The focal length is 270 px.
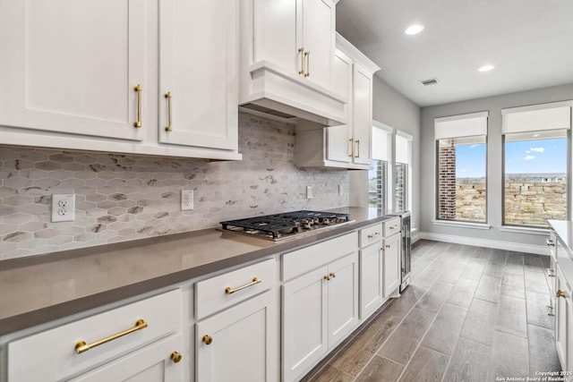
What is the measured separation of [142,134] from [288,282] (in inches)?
39.6

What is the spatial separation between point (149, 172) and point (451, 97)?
544 centimetres

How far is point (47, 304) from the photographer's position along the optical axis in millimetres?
711

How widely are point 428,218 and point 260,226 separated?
505 cm

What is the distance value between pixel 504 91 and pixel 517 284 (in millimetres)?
3290

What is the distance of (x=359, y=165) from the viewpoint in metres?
2.81

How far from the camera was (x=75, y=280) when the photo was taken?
2.89ft

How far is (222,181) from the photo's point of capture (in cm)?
188

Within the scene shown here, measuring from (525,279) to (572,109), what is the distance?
2.93 m

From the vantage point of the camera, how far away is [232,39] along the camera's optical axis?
154 cm

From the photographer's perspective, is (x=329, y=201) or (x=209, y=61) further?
(x=329, y=201)

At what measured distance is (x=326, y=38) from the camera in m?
2.12

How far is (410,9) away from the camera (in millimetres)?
2459

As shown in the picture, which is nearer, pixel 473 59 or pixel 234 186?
pixel 234 186

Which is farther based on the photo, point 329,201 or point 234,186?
point 329,201

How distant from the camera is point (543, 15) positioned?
8.40 feet

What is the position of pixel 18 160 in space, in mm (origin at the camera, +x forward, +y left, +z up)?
(1125, 1098, 125)

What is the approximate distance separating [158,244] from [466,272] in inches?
154

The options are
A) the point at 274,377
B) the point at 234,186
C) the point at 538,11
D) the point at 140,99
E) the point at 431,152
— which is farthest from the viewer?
the point at 431,152

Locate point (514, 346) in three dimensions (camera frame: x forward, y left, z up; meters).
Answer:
(2.05, -1.70, -1.16)

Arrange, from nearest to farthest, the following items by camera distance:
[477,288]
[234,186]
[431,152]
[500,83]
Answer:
[234,186] < [477,288] < [500,83] < [431,152]

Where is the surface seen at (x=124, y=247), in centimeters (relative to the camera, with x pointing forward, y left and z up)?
(130, 77, -27)

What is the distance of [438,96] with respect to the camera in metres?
4.96
